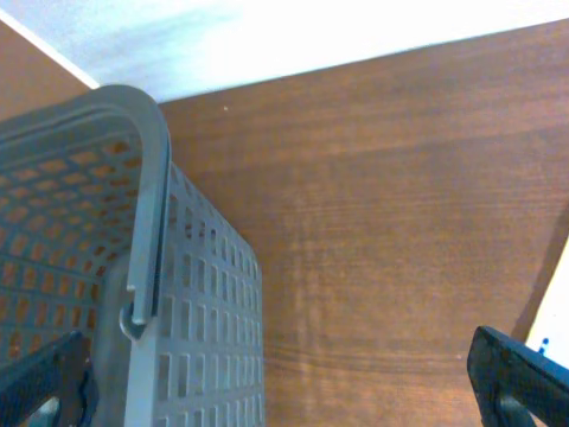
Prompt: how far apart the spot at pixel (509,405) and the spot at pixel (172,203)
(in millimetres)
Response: 227

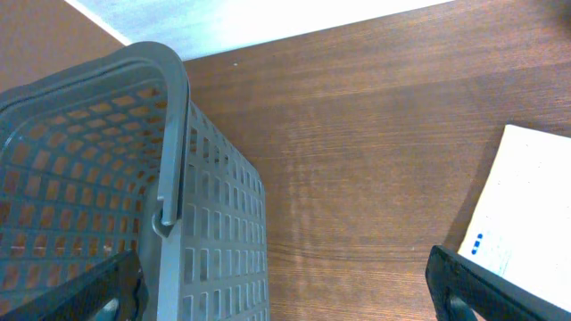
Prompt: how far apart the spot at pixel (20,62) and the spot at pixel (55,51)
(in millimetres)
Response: 62

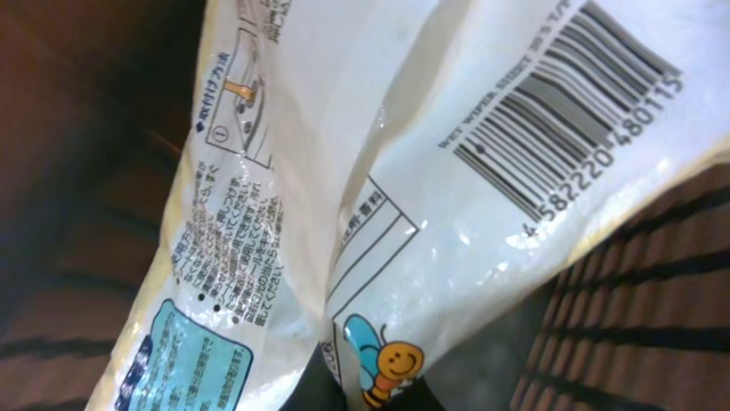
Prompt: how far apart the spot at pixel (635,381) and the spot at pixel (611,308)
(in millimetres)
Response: 47

